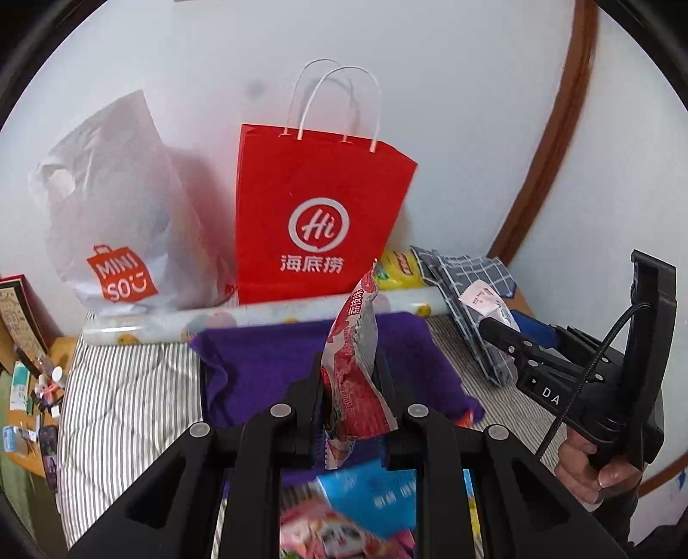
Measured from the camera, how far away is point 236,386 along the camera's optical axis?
29.5 cm

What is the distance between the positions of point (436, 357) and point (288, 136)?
362 millimetres

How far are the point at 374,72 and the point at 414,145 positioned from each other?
160mm

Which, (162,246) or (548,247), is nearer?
(162,246)

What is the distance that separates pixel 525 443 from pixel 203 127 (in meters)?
0.699

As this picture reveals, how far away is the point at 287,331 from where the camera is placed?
36.0 cm

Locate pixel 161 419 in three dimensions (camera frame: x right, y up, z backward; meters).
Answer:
(-0.225, -0.152, -0.231)

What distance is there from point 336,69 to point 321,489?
51.1 cm

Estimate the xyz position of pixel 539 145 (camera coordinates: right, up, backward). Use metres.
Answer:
(0.500, 0.386, -0.480)

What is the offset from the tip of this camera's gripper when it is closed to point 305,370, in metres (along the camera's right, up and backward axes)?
(-0.059, -0.070, -0.213)

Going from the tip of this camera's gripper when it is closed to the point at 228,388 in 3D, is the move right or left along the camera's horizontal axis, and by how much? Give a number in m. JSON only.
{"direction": "left", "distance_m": 0.150}

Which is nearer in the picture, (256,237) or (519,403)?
(256,237)

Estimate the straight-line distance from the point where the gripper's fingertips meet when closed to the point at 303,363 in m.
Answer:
0.236

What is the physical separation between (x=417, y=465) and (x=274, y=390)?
28.0 centimetres

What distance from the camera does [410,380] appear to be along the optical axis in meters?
0.368

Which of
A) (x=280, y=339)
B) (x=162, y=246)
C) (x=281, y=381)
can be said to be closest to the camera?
(x=162, y=246)

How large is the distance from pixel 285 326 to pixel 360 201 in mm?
200

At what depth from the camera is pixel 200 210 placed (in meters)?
0.368

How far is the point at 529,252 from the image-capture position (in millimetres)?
611

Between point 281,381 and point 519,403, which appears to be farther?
point 519,403

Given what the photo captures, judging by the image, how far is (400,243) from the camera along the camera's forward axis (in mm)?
579

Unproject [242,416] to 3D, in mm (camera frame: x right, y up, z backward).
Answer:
(-125, -145, -269)

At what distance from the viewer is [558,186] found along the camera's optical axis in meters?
0.489

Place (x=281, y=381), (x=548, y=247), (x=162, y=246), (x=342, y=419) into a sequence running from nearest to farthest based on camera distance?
(x=342, y=419) → (x=162, y=246) → (x=281, y=381) → (x=548, y=247)

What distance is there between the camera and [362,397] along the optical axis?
80 mm

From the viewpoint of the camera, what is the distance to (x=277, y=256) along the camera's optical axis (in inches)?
14.43

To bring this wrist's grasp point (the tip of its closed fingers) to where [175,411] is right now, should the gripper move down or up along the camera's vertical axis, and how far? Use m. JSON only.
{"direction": "down", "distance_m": 0.109}
